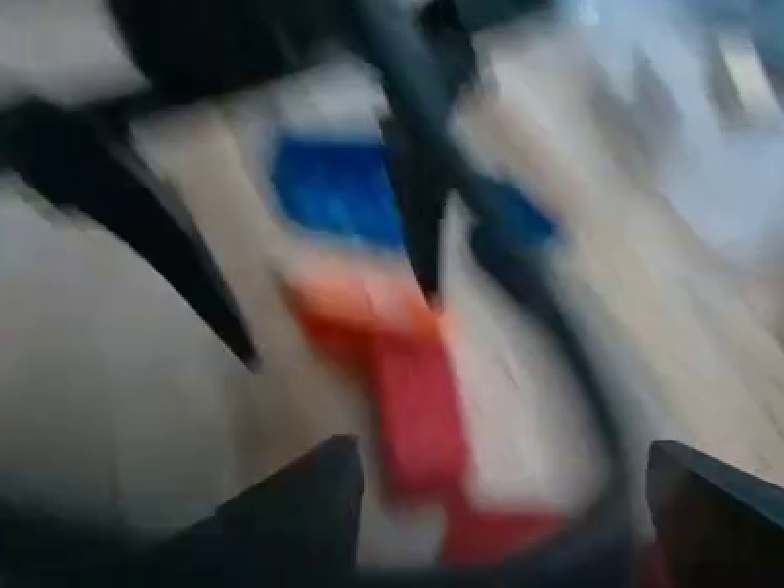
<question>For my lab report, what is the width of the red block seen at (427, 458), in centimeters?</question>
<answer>I'd estimate 3.1 cm.</answer>
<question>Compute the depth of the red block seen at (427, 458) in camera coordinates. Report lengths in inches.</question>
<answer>Looks like 9.1 in.</answer>
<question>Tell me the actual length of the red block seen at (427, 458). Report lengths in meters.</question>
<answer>0.064 m.</answer>
